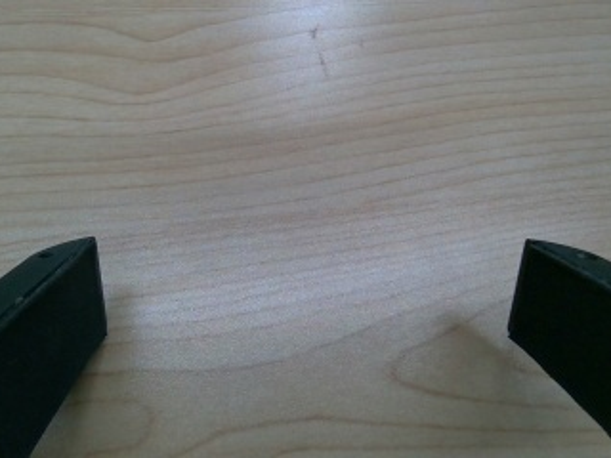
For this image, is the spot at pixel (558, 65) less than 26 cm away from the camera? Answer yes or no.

Yes.

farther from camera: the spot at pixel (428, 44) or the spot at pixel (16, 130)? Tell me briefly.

The more distant is the spot at pixel (428, 44).

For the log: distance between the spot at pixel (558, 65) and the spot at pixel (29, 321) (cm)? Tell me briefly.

My estimate is 17.8 cm.

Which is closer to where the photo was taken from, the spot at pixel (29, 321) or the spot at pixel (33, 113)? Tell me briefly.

The spot at pixel (29, 321), I think.

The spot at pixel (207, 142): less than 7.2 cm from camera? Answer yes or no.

No.

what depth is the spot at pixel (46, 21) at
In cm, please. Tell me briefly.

It's about 13.6 cm away.

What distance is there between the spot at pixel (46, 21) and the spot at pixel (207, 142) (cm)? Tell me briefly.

About 7.8 cm, straight-line.

